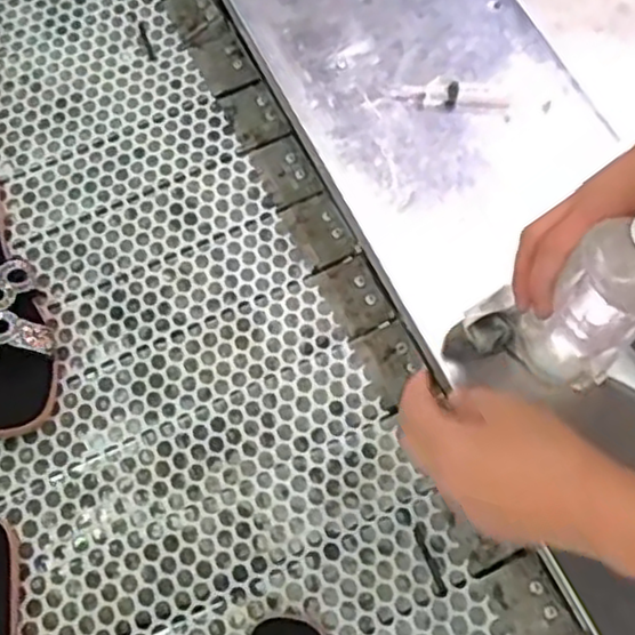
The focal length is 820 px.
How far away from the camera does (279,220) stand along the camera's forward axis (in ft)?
2.259

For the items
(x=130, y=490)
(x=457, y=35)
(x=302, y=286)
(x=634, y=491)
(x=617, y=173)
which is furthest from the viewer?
(x=457, y=35)

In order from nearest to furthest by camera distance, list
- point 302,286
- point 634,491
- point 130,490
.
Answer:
point 634,491 < point 130,490 < point 302,286

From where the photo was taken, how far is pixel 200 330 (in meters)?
0.650

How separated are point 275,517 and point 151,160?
12.70 inches

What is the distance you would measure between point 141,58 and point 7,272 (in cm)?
26.7

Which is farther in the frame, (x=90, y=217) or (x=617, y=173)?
(x=90, y=217)

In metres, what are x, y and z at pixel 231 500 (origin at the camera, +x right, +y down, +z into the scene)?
(-0.063, 0.133, 0.597)

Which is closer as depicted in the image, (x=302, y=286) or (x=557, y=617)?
(x=557, y=617)

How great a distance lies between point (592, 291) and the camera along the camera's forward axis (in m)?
0.500

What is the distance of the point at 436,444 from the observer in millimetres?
497

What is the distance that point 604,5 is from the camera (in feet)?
5.755

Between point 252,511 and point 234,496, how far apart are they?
0.056 ft

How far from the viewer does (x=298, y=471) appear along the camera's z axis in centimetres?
60.7

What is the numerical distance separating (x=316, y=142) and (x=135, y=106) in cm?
17.5

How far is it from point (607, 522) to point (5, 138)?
580mm

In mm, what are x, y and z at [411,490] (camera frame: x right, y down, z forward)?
(68, 126, 600)

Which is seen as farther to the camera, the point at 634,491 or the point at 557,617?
the point at 557,617

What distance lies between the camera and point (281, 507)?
596 millimetres

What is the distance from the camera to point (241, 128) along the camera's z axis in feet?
2.374

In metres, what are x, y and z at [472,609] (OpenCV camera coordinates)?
(0.107, 0.202, 0.572)

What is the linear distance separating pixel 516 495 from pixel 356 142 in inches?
13.87

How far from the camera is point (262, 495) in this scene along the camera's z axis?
0.600m
